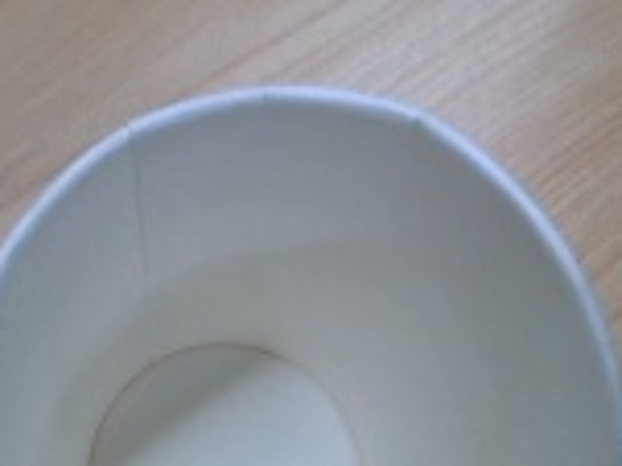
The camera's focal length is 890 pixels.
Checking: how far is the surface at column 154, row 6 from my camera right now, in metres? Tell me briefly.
From the viewpoint of this photo, the surface at column 154, row 6 is 0.205 m away.
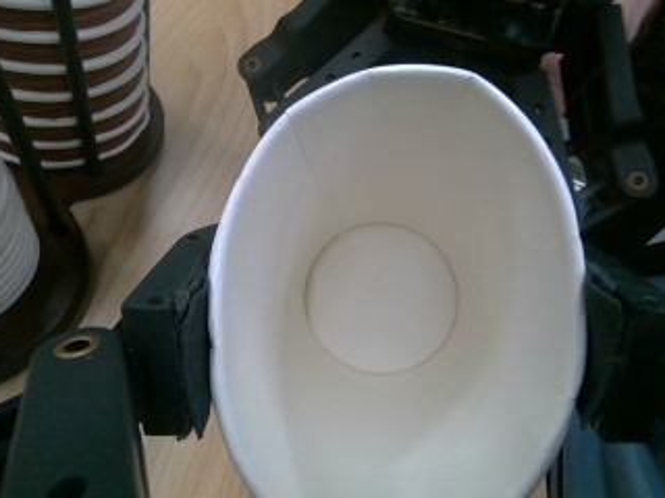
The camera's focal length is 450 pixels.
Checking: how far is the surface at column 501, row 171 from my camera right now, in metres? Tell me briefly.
From the viewpoint of this photo, the surface at column 501, row 171 is 0.088 m away.
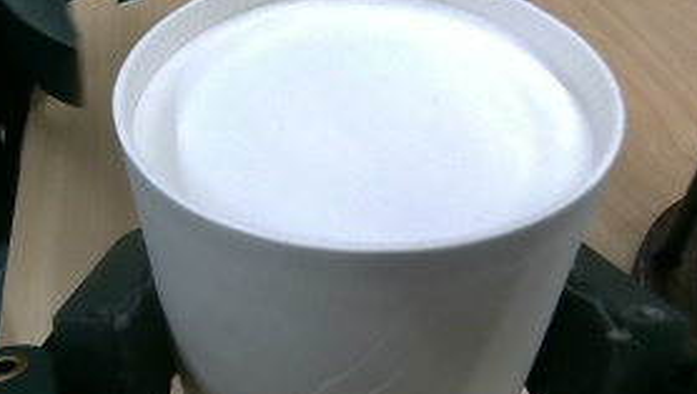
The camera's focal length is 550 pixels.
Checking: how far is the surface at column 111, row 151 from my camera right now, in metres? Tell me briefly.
From the viewpoint of this photo, the surface at column 111, row 151 is 0.292 m away.
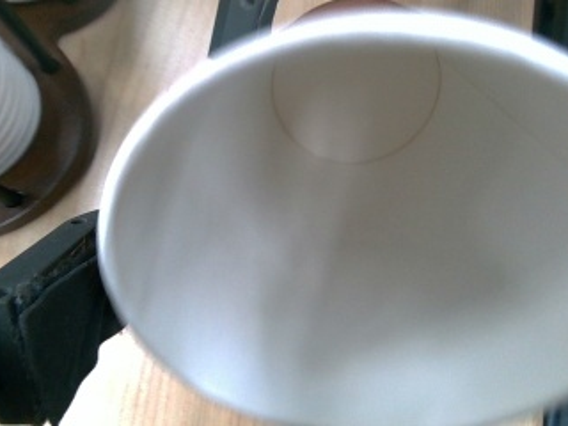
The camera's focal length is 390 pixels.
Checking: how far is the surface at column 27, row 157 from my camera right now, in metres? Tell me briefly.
From the viewpoint of this photo, the surface at column 27, row 157 is 0.167 m away.
